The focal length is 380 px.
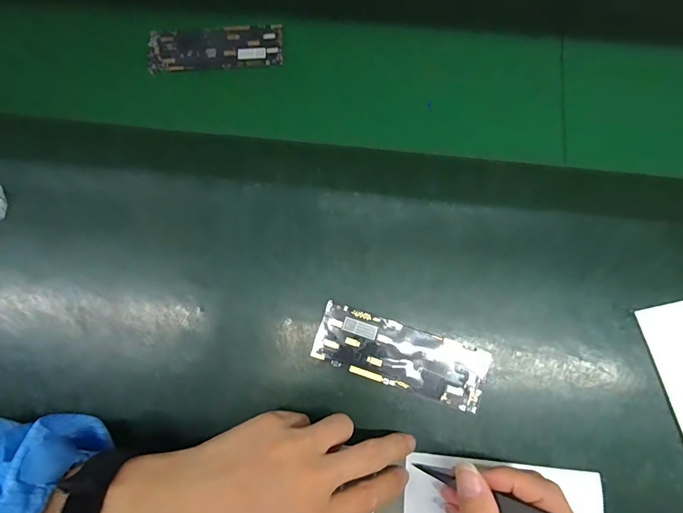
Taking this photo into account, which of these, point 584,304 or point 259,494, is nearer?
point 259,494

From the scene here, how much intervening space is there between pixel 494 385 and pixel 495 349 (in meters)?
0.03

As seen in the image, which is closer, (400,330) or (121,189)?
(400,330)

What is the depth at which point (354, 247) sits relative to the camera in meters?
0.30

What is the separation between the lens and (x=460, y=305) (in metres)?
0.29

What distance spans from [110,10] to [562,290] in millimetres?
1204

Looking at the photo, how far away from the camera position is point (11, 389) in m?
0.28

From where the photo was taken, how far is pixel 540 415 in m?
0.27

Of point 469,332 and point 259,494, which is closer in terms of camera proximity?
point 259,494

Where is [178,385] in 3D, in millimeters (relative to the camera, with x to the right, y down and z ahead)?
(-121, 95, 280)

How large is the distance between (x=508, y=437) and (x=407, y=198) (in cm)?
18.9

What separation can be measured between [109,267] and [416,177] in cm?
25.7

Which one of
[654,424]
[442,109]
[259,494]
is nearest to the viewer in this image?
[259,494]

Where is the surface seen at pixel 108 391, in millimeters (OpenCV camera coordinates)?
(-169, 98, 275)

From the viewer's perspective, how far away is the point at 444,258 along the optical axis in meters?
0.30

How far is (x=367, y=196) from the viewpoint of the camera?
310 millimetres

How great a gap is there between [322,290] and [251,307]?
0.06 m

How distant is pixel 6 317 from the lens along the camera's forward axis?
292 mm

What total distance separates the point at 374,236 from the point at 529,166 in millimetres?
137

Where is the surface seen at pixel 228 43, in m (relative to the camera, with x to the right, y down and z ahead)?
(-0.106, -0.199, 0.354)

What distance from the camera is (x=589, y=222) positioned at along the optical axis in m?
0.31

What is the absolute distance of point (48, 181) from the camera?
320mm

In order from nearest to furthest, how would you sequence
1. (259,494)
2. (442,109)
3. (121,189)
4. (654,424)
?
(259,494)
(654,424)
(121,189)
(442,109)
